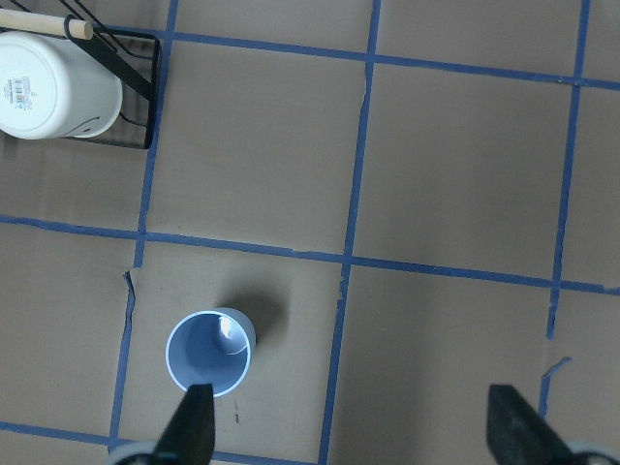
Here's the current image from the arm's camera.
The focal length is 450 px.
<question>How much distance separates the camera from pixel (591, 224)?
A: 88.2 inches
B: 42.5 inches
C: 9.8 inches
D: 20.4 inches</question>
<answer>D</answer>
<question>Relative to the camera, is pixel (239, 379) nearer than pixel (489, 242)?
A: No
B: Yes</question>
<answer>B</answer>
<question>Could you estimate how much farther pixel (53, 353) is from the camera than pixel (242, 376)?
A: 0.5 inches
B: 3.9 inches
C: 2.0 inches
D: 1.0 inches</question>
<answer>B</answer>
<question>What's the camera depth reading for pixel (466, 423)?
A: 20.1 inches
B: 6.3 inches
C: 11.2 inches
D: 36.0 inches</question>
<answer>A</answer>
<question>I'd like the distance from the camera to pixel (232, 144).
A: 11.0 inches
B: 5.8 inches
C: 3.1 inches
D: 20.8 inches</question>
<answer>D</answer>
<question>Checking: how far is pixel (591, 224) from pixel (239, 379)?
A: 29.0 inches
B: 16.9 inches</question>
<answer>B</answer>
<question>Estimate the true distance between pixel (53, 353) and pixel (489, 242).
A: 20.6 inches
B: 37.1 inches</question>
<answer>A</answer>
